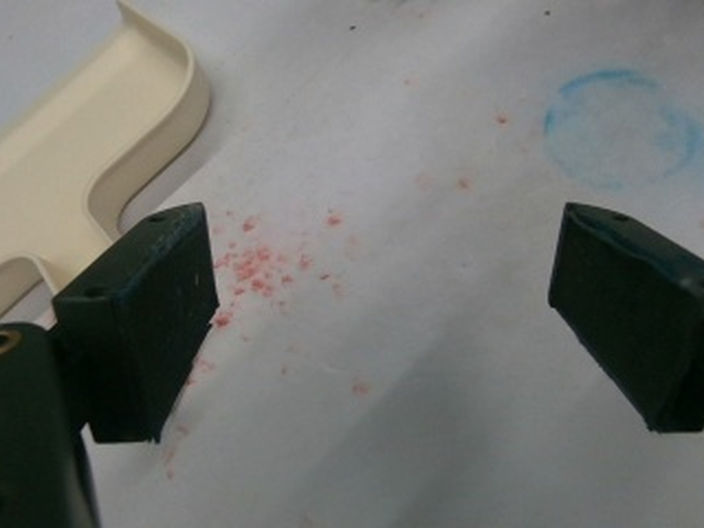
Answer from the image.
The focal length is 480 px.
What is the distance between the dustpan handle at (25, 199) and the surface at (218, 119), measured point to point? Measure in cm.

Approx. 9.5 cm

The dustpan handle at (25, 199) and the surface at (427, 128): which is further from the camera?

The dustpan handle at (25, 199)

Would you say the surface at (485, 502) or the surface at (40, 104) is farther from the camera?

The surface at (40, 104)

Which one's further back, the surface at (353, 381) or the surface at (218, 119)?

The surface at (218, 119)

How far is the surface at (438, 350) from me, looking through this camera? Measure in cm.

Approx. 13.9 cm

If you stretched a string from the surface at (40, 104) straight to the surface at (485, 502), how long would it be? Measure in cm.

Approx. 26.2 cm

